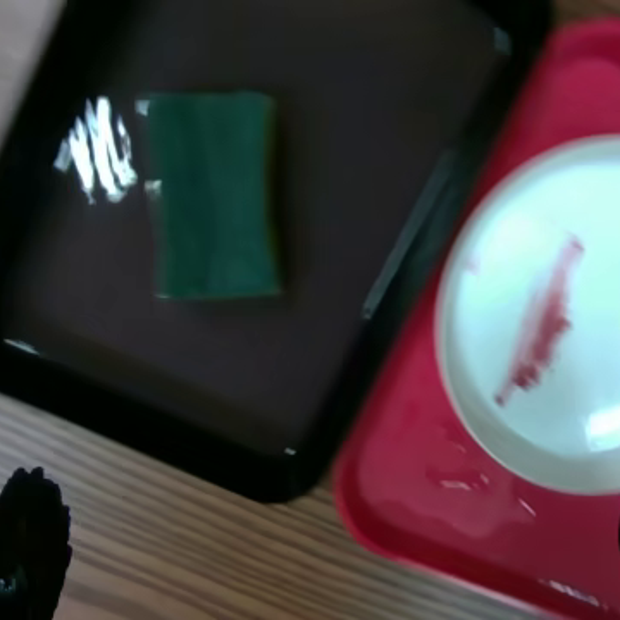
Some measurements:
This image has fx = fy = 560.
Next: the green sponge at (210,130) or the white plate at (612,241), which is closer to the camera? The green sponge
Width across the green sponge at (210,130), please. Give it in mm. Roughly 53 mm
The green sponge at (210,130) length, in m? Roughly 0.089 m
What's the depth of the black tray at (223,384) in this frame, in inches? Roughly 11.4 in
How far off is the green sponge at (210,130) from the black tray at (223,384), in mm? Roughly 126 mm
